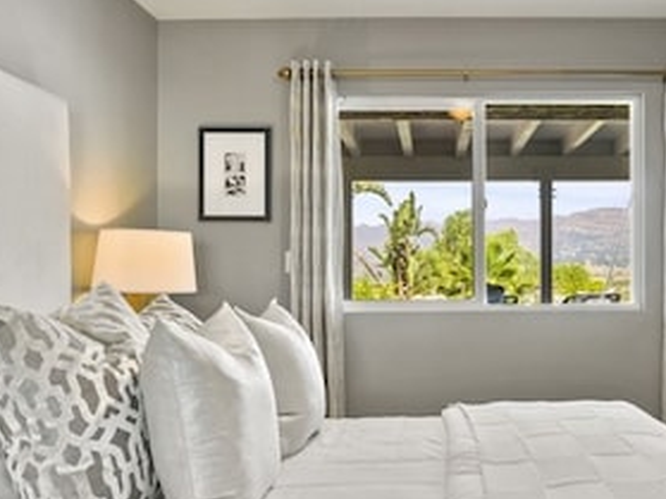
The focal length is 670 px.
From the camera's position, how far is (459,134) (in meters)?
3.92

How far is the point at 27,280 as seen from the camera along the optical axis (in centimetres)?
263

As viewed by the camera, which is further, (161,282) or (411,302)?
(411,302)

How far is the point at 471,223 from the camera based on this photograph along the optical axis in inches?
154

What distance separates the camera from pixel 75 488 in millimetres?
1496

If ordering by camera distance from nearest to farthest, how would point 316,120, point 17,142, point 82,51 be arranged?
point 17,142
point 82,51
point 316,120

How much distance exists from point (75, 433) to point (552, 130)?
3.18 meters

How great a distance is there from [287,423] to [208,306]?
193 cm

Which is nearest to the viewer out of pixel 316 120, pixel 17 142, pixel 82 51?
pixel 17 142

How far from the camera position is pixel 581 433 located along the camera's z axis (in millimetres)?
2078

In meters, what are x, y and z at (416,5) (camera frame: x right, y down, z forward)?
(0.47, -1.31, 3.62)

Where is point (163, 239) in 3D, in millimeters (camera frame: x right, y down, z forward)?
(-752, -42, 3302)

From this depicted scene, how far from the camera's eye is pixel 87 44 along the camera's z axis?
327cm

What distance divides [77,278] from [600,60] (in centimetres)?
293

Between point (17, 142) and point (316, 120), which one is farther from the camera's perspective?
point (316, 120)

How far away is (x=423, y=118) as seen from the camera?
3.95 m

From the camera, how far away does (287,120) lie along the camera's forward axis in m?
3.93

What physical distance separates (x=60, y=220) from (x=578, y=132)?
2.75 metres

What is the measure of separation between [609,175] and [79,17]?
2854 millimetres

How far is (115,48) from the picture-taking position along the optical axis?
3.56 metres

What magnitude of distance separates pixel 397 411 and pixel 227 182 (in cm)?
163

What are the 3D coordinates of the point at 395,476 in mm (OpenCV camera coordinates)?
(192, 656, 1931)
